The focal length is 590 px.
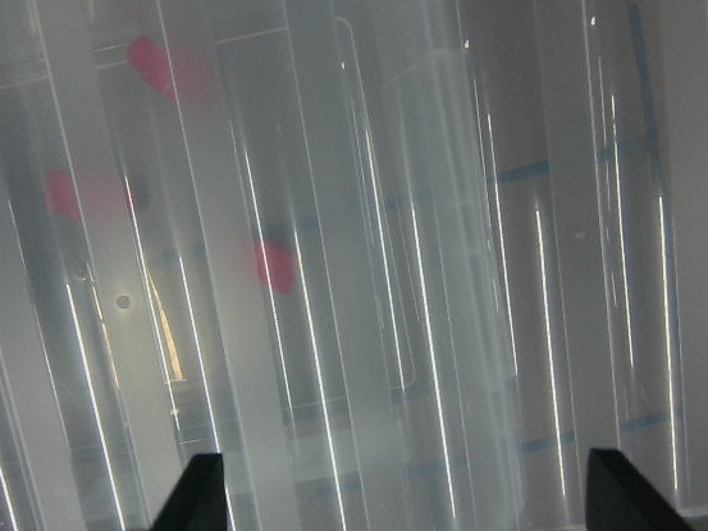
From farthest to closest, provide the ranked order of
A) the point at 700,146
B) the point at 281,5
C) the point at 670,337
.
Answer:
the point at 670,337 → the point at 700,146 → the point at 281,5

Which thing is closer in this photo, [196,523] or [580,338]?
[196,523]

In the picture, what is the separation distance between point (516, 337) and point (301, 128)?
25.3 cm

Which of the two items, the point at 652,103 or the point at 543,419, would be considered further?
the point at 543,419

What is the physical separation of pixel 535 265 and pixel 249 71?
0.931 feet

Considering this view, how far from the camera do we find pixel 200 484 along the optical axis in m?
0.130

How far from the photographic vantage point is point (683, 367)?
20.36 inches

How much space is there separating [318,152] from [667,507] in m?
0.393

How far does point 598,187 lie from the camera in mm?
487

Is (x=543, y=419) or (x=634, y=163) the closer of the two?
(x=634, y=163)

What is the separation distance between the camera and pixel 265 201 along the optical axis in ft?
1.580

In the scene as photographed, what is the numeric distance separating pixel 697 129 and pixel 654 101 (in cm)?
4.3

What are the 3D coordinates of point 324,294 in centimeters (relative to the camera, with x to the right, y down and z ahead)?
(-2.5, 2.5, 49.7)

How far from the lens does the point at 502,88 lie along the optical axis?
471mm

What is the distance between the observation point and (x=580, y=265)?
1.637 ft

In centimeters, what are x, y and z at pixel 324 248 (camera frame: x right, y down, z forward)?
(-2.4, -1.4, 48.9)

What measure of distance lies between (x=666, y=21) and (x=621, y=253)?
0.625ft

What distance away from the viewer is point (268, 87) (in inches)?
18.24

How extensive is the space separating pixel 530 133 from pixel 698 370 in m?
0.258

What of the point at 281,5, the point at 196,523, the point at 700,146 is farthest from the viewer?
the point at 700,146

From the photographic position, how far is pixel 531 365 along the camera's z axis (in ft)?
1.692

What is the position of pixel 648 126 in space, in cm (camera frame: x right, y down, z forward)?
(24.1, -11.4, 47.7)

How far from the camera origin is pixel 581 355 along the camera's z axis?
0.514 meters
